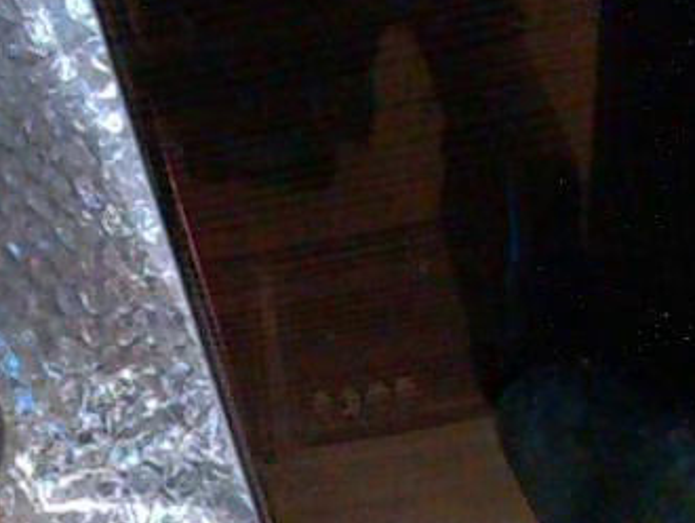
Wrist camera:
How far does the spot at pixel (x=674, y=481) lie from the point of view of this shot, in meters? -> I'd estimate 0.076 m.
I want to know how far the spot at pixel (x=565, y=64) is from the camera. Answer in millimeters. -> Somewhere near 86 mm.
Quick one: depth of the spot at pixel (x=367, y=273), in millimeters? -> I'd say 98 mm.
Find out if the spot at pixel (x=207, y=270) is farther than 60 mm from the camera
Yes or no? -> yes
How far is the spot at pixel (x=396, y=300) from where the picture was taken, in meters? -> About 0.100 m.
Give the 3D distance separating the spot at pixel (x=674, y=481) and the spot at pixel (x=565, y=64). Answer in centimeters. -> approx 4.0 cm
